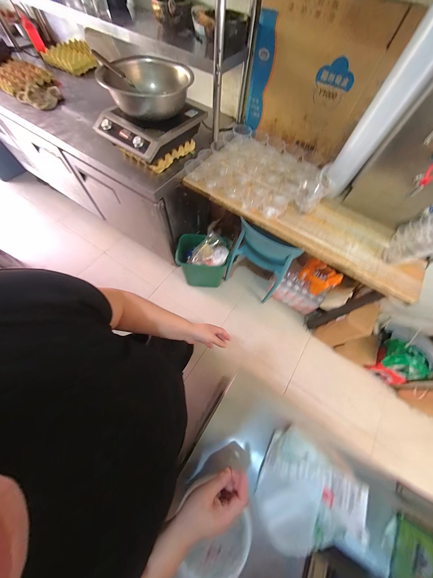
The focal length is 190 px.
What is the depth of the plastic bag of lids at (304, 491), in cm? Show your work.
Edges: (293, 427), (293, 557)
Actual size ~ 26.1 cm
Size in the image = 557 - 427 = 130 px
Depth = focal length * actual size / size in the image = 190 * 26.1 / 130 = 38.1 cm
